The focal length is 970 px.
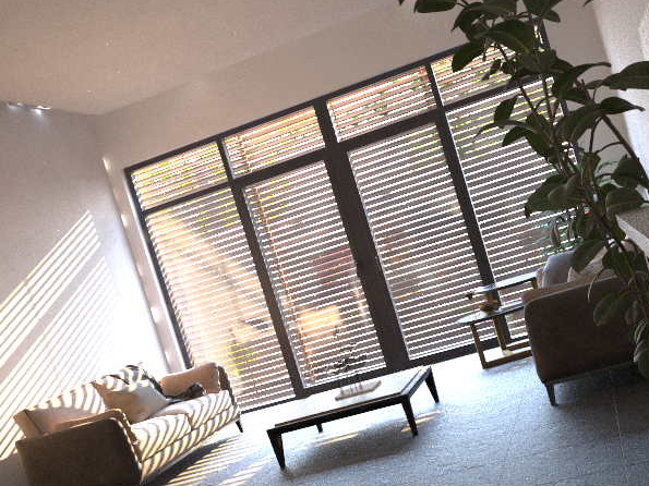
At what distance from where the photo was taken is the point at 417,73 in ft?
31.9

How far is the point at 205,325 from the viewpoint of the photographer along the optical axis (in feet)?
34.2

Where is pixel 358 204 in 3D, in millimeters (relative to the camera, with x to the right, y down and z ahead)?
(341, -386, 9862)

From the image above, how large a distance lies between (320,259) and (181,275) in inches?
61.8

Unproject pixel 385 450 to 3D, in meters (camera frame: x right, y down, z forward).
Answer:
(0.40, 1.36, 6.25)

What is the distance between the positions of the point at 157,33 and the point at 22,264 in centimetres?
230

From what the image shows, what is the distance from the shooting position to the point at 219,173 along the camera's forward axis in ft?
33.8

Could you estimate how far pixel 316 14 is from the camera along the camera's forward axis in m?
8.80

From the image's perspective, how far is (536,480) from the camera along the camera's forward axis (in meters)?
4.56

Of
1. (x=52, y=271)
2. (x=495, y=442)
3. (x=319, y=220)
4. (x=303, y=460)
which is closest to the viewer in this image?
(x=495, y=442)

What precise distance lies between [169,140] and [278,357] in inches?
101

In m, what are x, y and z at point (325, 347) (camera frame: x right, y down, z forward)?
(0.01, 1.10, 10.11)

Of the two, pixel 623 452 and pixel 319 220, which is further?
pixel 319 220

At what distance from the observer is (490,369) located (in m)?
8.26

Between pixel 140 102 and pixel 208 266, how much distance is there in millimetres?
1853

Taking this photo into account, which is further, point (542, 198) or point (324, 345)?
point (324, 345)

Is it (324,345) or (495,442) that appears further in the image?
(324,345)

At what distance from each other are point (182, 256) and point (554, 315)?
210 inches

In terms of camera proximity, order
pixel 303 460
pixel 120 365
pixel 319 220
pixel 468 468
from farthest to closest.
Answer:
pixel 319 220
pixel 120 365
pixel 303 460
pixel 468 468

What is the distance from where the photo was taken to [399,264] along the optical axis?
9866 mm

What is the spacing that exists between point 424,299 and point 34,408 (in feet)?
13.7

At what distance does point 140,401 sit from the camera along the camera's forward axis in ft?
26.6

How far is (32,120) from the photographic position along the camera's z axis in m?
9.27
